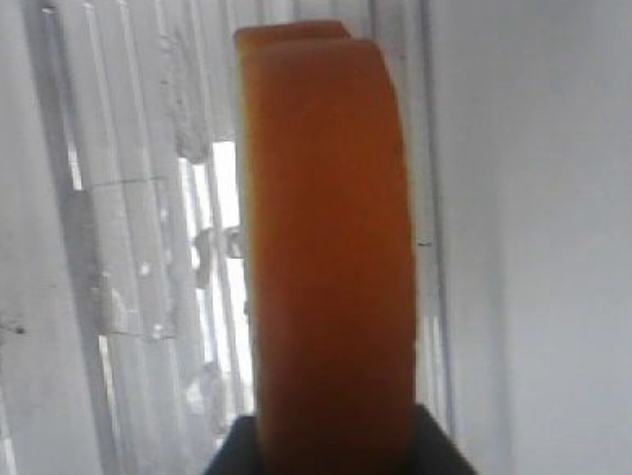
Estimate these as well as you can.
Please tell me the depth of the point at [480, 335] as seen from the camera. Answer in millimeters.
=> Around 252 mm
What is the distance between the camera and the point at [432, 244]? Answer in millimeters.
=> Around 248 mm
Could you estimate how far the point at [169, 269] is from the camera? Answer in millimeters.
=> Around 266 mm
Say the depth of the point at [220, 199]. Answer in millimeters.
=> Around 258 mm
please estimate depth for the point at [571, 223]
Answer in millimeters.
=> Around 240 mm
